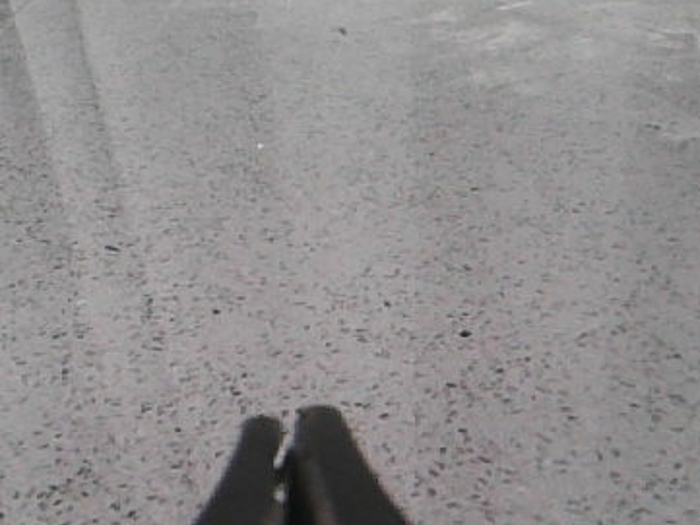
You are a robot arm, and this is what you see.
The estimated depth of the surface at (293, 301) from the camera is 29.4 centimeters.
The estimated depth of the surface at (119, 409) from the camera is 25.0 centimeters.
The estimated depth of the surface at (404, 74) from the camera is 47.6 centimeters.
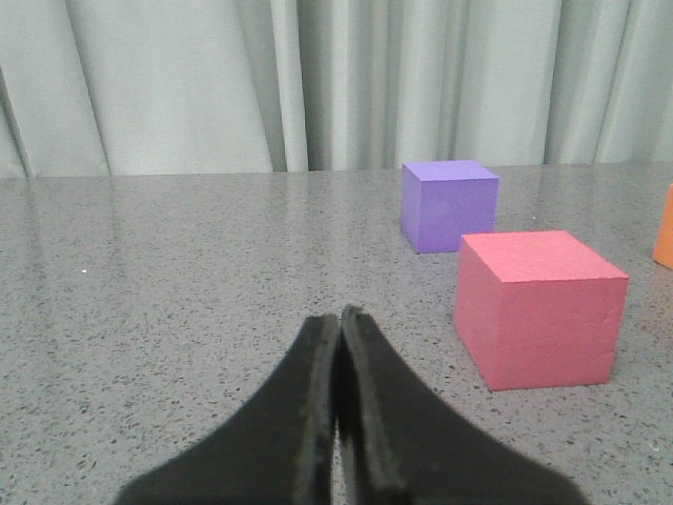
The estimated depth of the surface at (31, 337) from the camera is 29.9 centimeters.
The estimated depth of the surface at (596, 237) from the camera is 43.8 centimeters.
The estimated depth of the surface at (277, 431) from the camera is 7.0 centimeters.
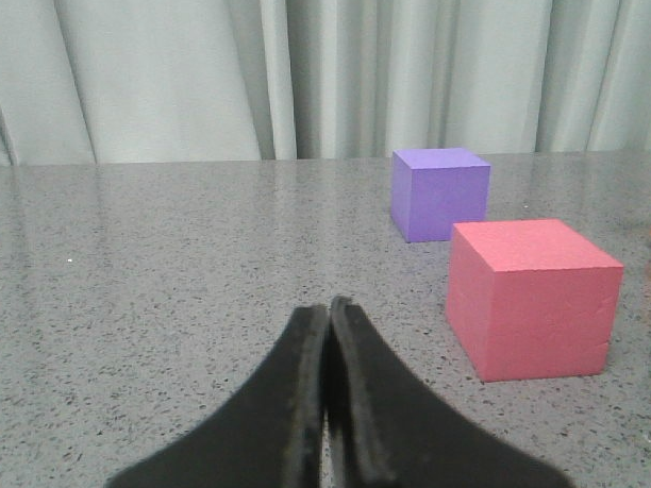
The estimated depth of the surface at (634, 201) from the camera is 49.3 centimeters.
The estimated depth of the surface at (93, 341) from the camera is 28.7 centimeters.
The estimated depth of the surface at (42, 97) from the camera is 58.9 centimeters.
